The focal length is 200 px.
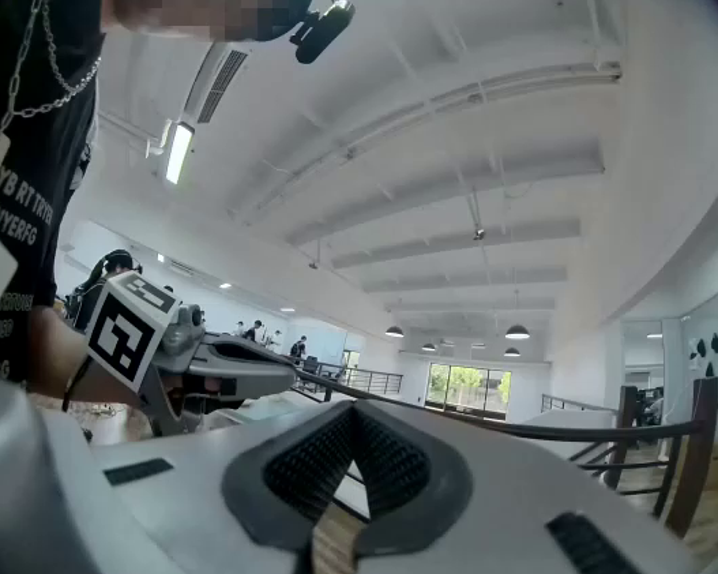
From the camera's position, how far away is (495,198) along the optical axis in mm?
2578

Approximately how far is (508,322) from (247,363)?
23.726 ft

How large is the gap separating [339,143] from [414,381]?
6365 millimetres

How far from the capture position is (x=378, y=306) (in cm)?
668.4

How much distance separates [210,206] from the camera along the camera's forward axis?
341.8 centimetres

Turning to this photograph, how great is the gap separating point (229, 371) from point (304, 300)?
5.08 meters

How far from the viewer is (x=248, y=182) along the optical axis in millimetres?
2821

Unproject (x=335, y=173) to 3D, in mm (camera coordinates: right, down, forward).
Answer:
(-329, -1619, 2735)

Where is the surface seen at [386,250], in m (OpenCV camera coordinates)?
(0.624, -0.845, 4.661)

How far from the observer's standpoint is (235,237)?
3.90 metres

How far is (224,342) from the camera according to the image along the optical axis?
0.676ft

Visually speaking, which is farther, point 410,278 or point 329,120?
point 410,278

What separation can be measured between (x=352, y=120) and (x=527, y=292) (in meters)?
5.39

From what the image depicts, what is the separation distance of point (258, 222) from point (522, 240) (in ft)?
16.14

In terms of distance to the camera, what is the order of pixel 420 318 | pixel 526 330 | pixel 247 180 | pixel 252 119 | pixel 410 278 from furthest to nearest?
pixel 420 318 → pixel 410 278 → pixel 526 330 → pixel 247 180 → pixel 252 119

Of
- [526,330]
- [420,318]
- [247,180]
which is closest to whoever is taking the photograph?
[247,180]

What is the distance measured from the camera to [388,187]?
2866 mm

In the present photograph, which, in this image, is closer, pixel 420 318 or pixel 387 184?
pixel 387 184

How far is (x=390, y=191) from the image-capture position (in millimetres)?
2942

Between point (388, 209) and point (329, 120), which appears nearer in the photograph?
point (329, 120)

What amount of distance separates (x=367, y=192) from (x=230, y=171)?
2.14 metres

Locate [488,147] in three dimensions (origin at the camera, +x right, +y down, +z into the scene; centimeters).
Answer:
(149.9, -163.0, 191.8)

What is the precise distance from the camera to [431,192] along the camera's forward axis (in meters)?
2.68
